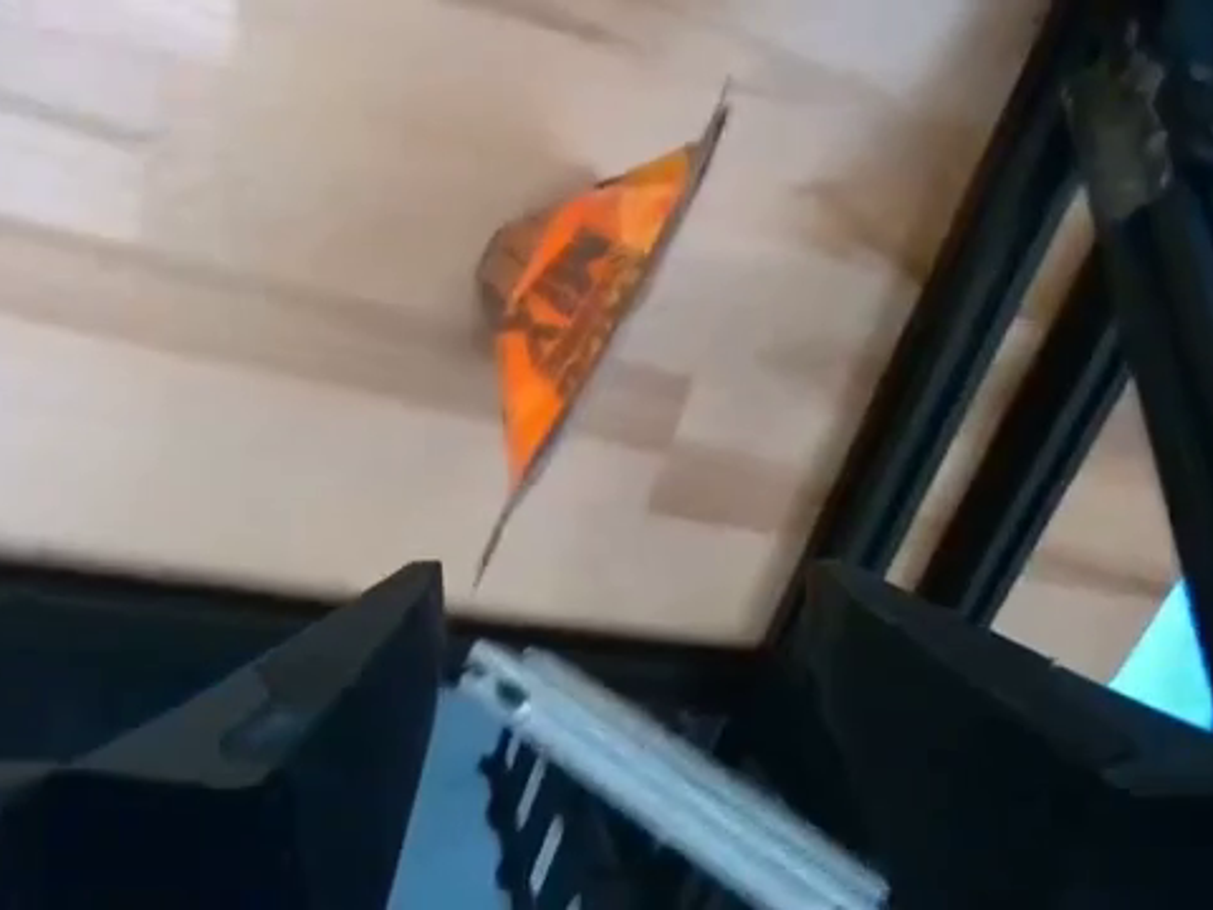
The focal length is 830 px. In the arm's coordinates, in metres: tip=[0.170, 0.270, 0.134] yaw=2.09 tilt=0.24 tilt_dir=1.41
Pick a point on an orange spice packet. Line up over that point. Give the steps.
Orange spice packet: pixel (572, 256)
Spot straight below the gripper: (547, 375)
Gap right in the picture ≈ 0.011 m
Gap up in the picture ≈ 0.017 m
Picture right, in the arm's axes = (cos(yaw), sin(yaw)) = (cos(2.09), sin(2.09)) = (-0.496, 0.868)
Picture up, in the arm's axes = (-sin(yaw), cos(yaw)) = (-0.868, -0.496)
Move = gap right × picture right + gap up × picture up = 0.011 × (-0.496, 0.868) + 0.017 × (-0.868, -0.496) = (-0.020, 0.001) m
New position = tip + move = (0.170, 0.270) + (-0.020, 0.001) = (0.150, 0.271) m
Distance to move = √((-0.020)² + 0.001²) = 0.02002 m
Lined up to begin with (within 0.02 m)? 0.02002 ≥ 0.02, so no
